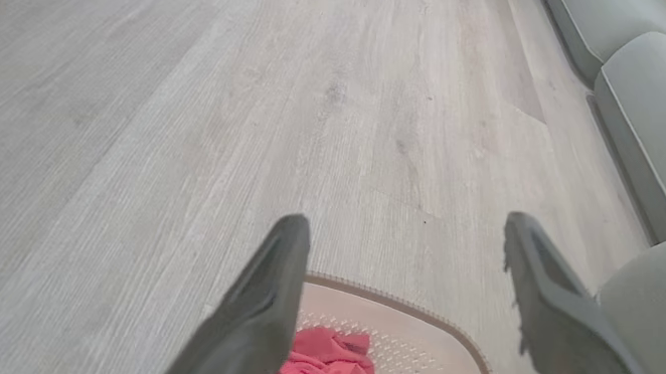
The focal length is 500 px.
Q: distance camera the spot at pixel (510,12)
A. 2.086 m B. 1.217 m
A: A.
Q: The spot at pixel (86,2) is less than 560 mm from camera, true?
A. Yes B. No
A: B.
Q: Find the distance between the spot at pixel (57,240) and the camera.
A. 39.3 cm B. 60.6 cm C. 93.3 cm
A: B.
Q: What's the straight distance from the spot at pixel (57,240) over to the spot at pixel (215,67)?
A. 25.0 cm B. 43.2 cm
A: B.
